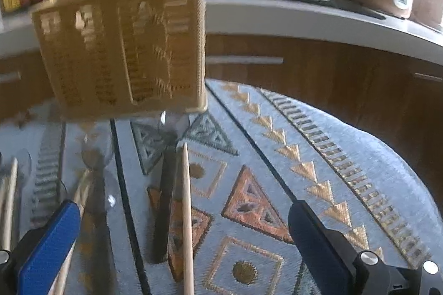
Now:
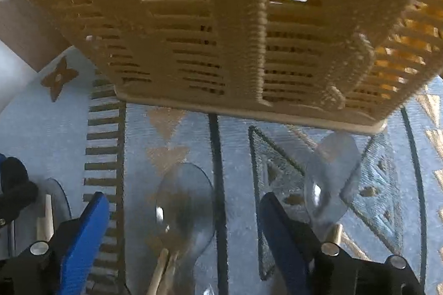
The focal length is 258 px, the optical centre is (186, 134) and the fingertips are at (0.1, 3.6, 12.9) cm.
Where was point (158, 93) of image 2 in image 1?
[85, 113]
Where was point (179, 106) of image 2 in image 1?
[95, 119]
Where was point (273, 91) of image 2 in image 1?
[137, 92]
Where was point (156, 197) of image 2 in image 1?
[81, 154]
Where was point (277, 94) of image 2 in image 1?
[139, 94]
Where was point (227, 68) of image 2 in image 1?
[115, 84]
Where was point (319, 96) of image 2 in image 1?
[157, 89]
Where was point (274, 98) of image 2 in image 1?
[138, 97]
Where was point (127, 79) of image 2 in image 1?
[70, 105]
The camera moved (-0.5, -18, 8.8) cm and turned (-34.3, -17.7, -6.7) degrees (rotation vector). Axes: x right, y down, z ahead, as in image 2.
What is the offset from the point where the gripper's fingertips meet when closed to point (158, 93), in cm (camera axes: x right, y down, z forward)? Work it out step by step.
Same point in image 1: (85, 113)
Lens distortion: small
Without the rotation = (85, 113) rotated by (34.3, 17.7, 6.7) degrees = (170, -76)
Disparity in y = -76 − 93 = -169 px
Pixels from centre = -76 − 134 = -210 px
Depth = (focal length × move down − pixels from centre × move ahead) / disparity = (258 × (-18) − (-210) × 8.8) / (-169) = (-4644 − (-1848)) / (-169) = -2796 / (-169) = 16.5 cm
Right of the camera = (x − centre x) × depth / focal length = (158 − 186) × 16.5 / 258 = -1.8 cm
Down from the camera = (y − centre y) × depth / focal length = (93 − 134) × 16.5 / 258 = -2.6 cm
From the fingertips = (right, down, depth) − fingertips = (-1.8, -2.6, 16.5) − (0.1, 3.6, 12.9) = (-1.9, -6.2, 3.6) cm
If I closed now, would that point be between the fingertips? no
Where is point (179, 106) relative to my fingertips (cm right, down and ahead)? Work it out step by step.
Same point in image 1: (95, 119)
Lens distortion: small
Without the rotation = (95, 119) rotated by (34.3, 17.7, 6.7) degrees = (182, -67)
Disparity in y = -67 − 106 = -173 px
Pixels from centre = -67 − 134 = -201 px
Depth = (focal length × move down − pixels from centre × move ahead) / disparity = (258 × (-18) − (-201) × 8.8) / (-173) = (-4644 − (-1768.8)) / (-173) = -2875.2 / (-173) = 16.6 cm
Right of the camera = (x − centre x) × depth / focal length = (179 − 186) × 16.6 / 258 = -0.5 cm
Down from the camera = (y − centre y) × depth / focal length = (106 − 134) × 16.6 / 258 = -1.8 cm
From the fingertips = (right, down, depth) − fingertips = (-0.5, -1.8, 16.6) − (0.1, 3.6, 12.9) = (-0.6, -5.4, 3.7) cm
If I closed now, would that point be between the fingertips? no
